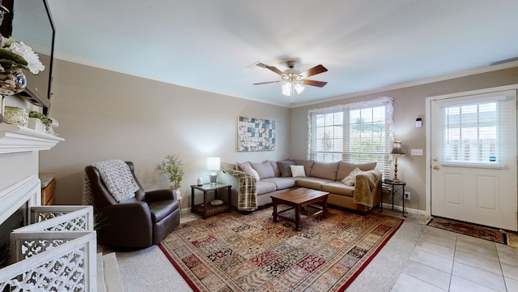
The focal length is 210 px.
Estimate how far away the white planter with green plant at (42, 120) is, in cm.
128.6
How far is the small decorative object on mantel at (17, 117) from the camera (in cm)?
97.8
